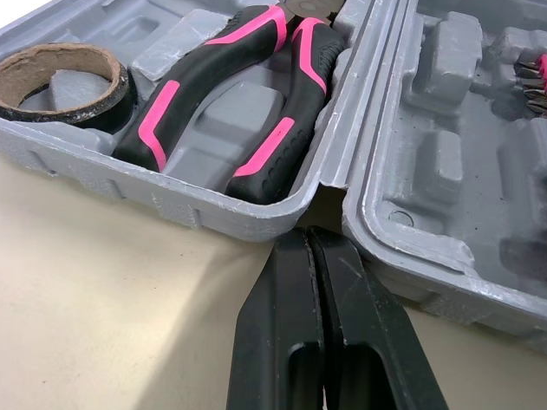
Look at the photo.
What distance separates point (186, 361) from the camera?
8.1cm
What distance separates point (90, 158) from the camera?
8.7cm
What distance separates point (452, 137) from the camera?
11.7cm
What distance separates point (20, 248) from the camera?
9.2cm
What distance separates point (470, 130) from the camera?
13.0cm
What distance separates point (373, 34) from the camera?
14.2cm
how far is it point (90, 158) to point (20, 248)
3.3cm
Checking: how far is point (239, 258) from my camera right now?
9.5cm
